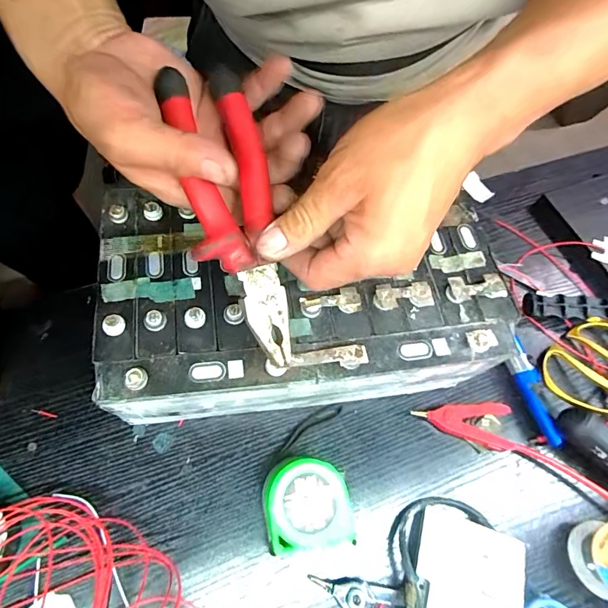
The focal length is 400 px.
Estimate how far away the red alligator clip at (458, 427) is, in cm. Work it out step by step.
Opposite edges: (411, 414), (511, 408)
Actual size across the line of sight ≈ 9.0 cm
Size in pixels = sqrt((511 - 411)^2 + (414 - 408)^2) = 100 px
Depth = focal length * actual size / size in pixels = 400 * 9.0 / 100 = 36.0 cm
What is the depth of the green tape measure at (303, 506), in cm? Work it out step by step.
Opposite edges: (305, 456), (305, 551)
Actual size across the line of sight ≈ 7.5 cm
Size in pixels = 551 - 456 = 95 px
Depth = focal length * actual size / size in pixels = 400 * 7.5 / 95 = 31.6 cm
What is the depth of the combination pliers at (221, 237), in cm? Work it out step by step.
Opposite edges: (214, 75), (284, 369)
Actual size across the line of sight ≈ 19.4 cm
Size in pixels = sqrt((284 - 214)^2 + (369 - 75)^2) = 302 px
Depth = focal length * actual size / size in pixels = 400 * 19.4 / 302 = 25.7 cm
